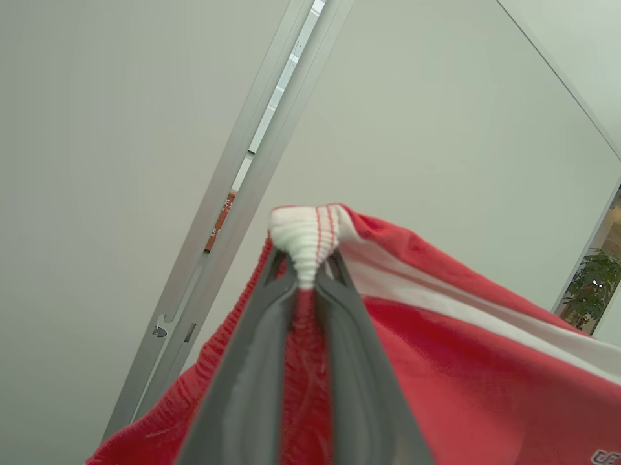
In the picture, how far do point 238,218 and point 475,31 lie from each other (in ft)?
1.872

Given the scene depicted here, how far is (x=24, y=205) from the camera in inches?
14.72

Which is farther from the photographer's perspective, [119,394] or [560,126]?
[560,126]

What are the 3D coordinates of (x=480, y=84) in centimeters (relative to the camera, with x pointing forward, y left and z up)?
(62.8, -33.8, 29.6)

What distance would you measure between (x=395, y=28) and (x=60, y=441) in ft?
2.822

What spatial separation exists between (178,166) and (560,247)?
3.263 feet

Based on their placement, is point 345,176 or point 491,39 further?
point 491,39

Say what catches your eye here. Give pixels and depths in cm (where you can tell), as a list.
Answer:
- metal rail (243, 181): 47.8 cm
- garment (462, 361)
- potted plant (592, 283)

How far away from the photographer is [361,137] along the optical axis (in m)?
0.544

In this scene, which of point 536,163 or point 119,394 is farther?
point 536,163

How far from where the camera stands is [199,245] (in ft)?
1.554

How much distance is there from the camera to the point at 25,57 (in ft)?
1.108

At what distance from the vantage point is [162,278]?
46.5cm

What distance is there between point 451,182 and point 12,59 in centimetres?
72.2

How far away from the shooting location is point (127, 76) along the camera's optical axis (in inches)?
15.14

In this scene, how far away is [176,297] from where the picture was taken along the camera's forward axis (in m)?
0.480

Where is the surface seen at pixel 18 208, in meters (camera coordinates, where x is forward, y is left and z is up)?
(0.372, 0.371, 0.030)

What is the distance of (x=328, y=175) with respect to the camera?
536 millimetres
